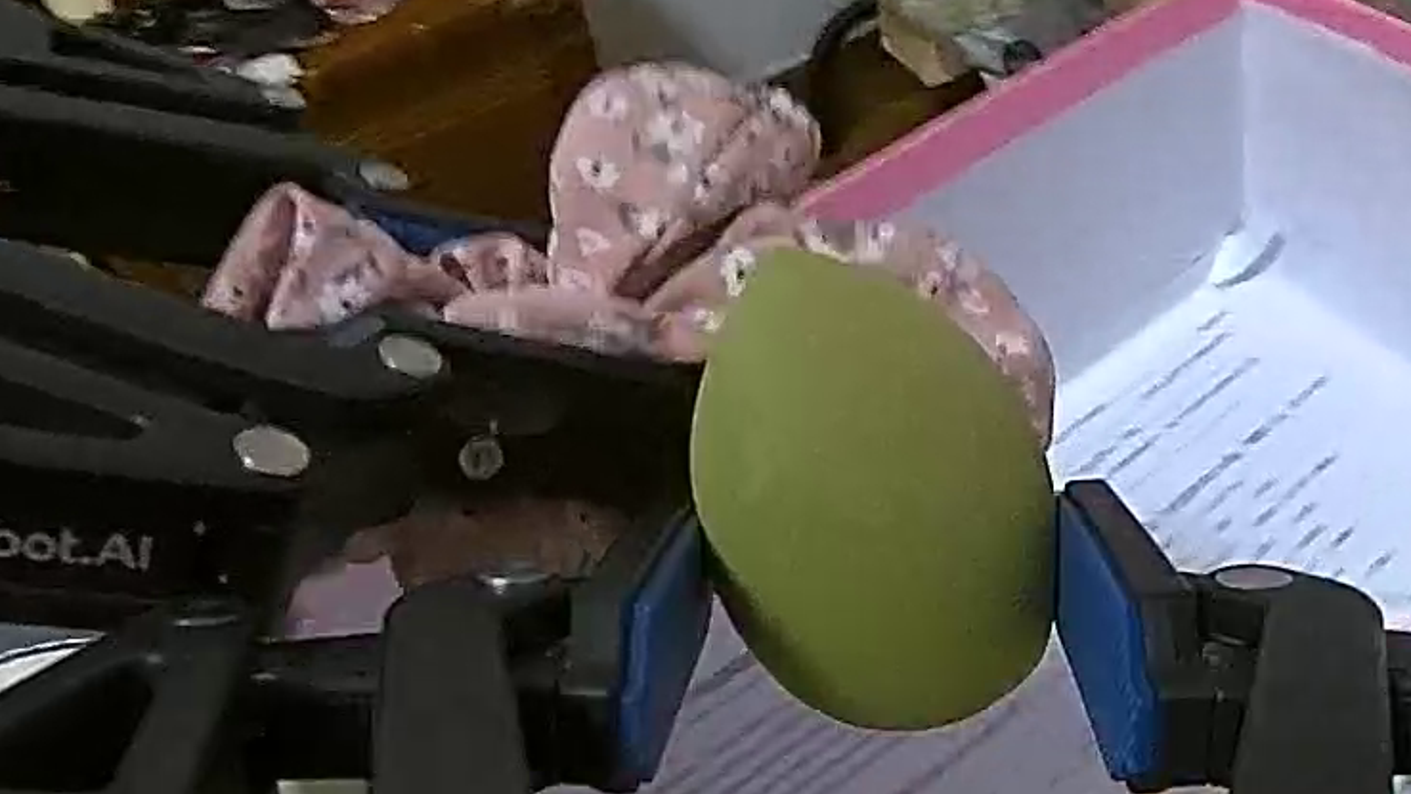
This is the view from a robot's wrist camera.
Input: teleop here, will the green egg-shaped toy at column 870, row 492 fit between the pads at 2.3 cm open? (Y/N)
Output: N
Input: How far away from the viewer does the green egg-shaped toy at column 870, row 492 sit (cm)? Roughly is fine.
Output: Looks like 13 cm.
